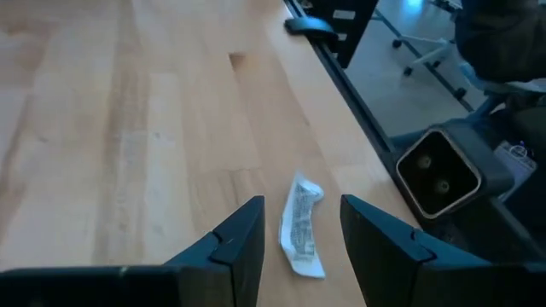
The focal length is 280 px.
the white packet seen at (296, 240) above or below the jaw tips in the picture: below
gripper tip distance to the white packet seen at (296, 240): 48 mm
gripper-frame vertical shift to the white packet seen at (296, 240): down: 38 mm
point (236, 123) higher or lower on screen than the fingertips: higher
